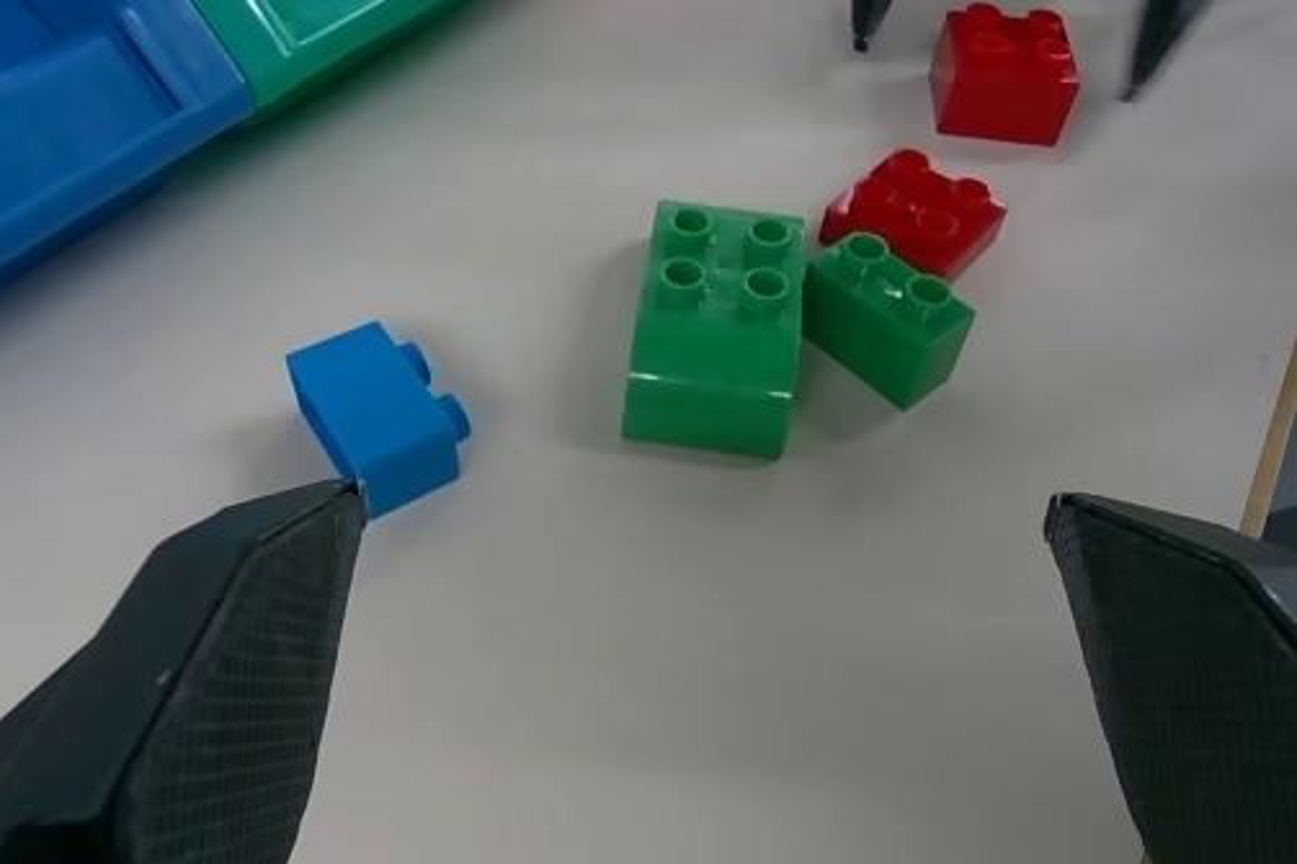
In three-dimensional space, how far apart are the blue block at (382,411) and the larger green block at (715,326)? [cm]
6.4
